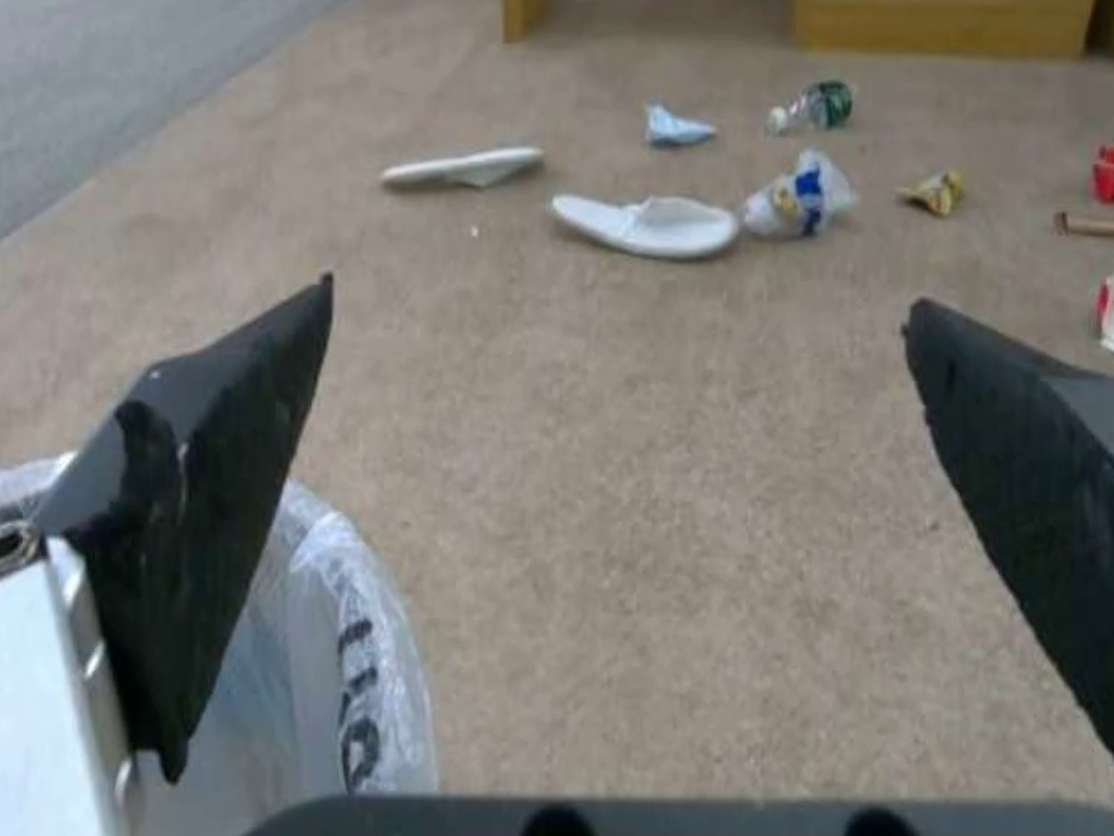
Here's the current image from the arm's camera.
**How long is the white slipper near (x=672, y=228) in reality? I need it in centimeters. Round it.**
23

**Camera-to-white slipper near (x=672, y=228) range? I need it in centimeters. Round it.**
99

